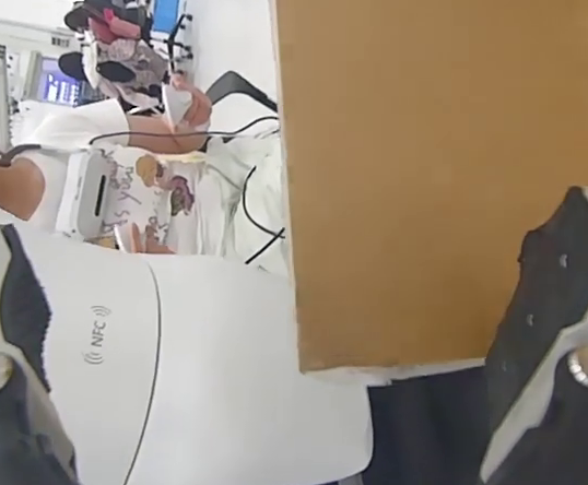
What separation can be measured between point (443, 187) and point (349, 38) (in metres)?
0.056

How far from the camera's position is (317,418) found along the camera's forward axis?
39.1cm

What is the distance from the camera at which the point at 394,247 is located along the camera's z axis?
0.482 ft

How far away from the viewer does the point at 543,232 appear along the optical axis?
102mm

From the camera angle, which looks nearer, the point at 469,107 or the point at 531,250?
the point at 531,250

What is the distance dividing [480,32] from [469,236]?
66 mm

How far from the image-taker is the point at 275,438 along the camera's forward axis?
1.203ft

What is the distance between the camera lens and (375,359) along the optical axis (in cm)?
14.1

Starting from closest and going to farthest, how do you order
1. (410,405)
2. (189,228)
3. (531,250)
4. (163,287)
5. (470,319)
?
1. (531,250)
2. (470,319)
3. (163,287)
4. (410,405)
5. (189,228)

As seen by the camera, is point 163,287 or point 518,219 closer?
point 518,219

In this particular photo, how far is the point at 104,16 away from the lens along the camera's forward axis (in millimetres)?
4040

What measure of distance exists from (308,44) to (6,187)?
0.889m

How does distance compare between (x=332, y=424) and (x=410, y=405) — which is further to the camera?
(x=410, y=405)

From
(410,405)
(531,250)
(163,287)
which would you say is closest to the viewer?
(531,250)

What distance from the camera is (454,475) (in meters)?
0.690

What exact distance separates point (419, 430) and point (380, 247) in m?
0.607

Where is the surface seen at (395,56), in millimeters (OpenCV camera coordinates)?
(30, -58, 158)

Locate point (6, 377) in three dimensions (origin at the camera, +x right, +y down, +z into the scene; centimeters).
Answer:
(-4.4, 2.1, 8.0)

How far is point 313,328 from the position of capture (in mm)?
144

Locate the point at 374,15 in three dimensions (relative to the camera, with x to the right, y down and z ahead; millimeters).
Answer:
(25, -72, 161)

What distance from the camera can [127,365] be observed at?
12.80 inches

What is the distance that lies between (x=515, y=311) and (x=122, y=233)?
94.5cm

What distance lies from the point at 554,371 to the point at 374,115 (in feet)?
0.324
